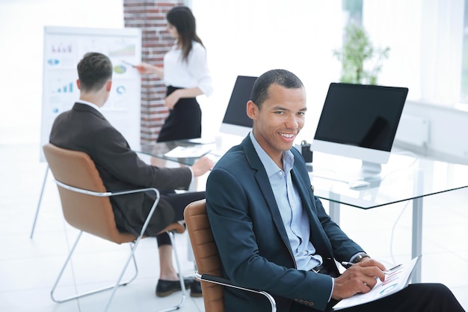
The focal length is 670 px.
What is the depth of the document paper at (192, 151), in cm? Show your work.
Edges: (164, 154), (210, 150)
Physical size ≈ 29.0 cm
Size in the image = sqrt((210 - 164)^2 + (154 - 150)^2) = 46 px
Depth = focal length * physical size / size in the image = 670 * 29.0 / 46 = 422.4 cm
